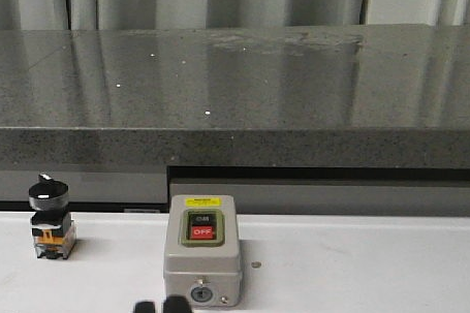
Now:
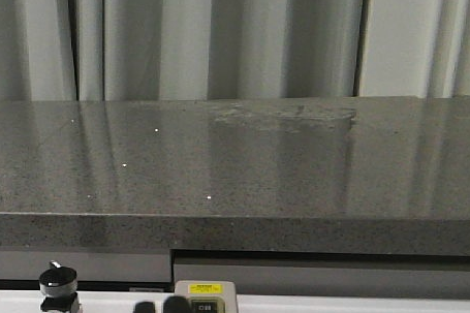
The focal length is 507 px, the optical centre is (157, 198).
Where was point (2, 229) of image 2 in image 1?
out of view
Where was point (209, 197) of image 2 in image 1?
[207, 113]
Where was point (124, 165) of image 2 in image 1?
[118, 86]
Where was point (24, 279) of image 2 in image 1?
[14, 200]
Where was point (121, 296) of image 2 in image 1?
[115, 217]
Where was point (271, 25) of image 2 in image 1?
out of view
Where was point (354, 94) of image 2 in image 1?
[361, 22]
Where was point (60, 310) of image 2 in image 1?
[51, 224]
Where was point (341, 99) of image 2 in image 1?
[347, 27]
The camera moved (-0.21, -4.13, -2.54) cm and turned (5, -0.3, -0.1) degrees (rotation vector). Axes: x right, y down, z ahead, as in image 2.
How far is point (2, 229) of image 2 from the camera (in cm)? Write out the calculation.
In image 1: out of view, so can't triangulate
Depth by eye ≈ 53.7 cm
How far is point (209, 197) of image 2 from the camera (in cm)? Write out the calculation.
In image 1: (207, 113)
Lens distortion: small
Corrected for the turn = (207, 113) rotated by (-5, 0.3, 0.1) degrees = (209, 158)
Disparity in y = 158 − 197 = -39 px
Pixels from centre = 158 − 198 = -40 px
Depth = (focal length × move down − pixels from centre × move ahead) / disparity = (507 × (-4.13) − (-40) × (-2.54)) / (-39) = (-2093.91 − 101.6) / (-39) = -2195.51 / (-39) = 56.3 cm
